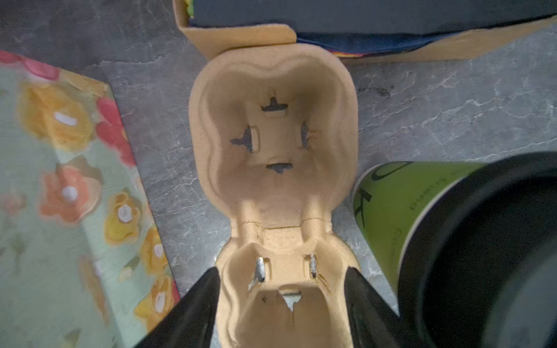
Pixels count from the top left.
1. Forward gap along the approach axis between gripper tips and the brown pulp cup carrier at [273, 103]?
Around 9.8 cm forward.
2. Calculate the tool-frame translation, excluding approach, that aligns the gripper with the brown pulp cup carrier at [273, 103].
Go 0.4 cm left and 6.0 cm up.
